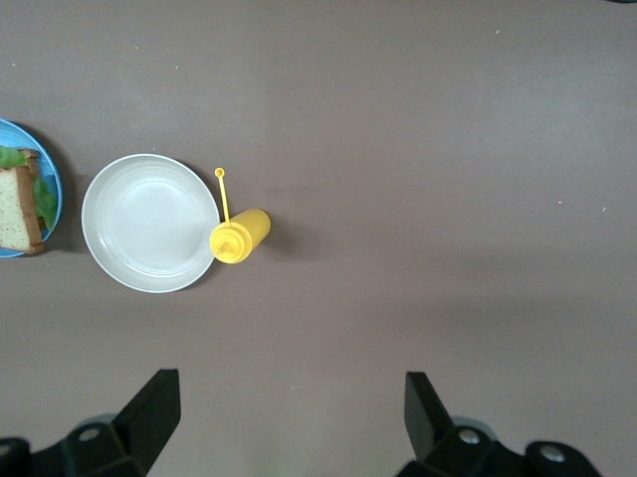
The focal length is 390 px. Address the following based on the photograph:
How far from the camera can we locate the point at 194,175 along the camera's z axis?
0.521m

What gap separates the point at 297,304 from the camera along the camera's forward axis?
1.906 feet

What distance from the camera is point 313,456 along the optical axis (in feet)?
2.073

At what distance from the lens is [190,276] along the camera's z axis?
55.6 centimetres

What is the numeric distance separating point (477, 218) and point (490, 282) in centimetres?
10.0

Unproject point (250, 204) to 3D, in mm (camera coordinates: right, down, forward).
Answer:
(-101, -52, 554)

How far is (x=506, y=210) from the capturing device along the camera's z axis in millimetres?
548

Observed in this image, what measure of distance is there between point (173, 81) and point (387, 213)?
13.69 inches

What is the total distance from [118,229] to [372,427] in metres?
0.500

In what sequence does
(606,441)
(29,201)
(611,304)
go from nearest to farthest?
1. (29,201)
2. (611,304)
3. (606,441)

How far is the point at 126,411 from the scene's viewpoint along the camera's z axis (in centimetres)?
11.7

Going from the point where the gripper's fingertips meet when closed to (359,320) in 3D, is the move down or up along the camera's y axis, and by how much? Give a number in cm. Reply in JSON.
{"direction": "down", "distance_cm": 6.2}

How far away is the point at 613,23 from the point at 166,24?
0.589 metres

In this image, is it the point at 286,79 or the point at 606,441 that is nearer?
the point at 286,79

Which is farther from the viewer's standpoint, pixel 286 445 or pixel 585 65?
pixel 286 445

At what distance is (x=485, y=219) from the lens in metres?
0.551

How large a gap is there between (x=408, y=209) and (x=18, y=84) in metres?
0.572

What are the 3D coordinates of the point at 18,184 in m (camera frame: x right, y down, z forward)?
(-0.392, -0.073, 0.494)

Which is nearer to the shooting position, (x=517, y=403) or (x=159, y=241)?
(x=159, y=241)

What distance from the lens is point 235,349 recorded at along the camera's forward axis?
0.598m

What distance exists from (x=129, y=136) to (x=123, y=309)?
260mm

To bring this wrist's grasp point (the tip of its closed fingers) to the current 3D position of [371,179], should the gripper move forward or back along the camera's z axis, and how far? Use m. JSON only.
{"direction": "forward", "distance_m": 0.379}

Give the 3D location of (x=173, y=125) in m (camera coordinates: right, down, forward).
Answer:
(-0.206, -0.161, 0.536)

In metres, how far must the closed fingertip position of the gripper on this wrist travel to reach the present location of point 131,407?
0.066

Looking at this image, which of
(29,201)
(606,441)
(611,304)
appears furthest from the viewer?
(606,441)

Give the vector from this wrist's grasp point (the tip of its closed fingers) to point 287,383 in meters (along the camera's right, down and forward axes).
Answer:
(-0.043, 0.166, 0.443)

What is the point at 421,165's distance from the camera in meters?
0.539
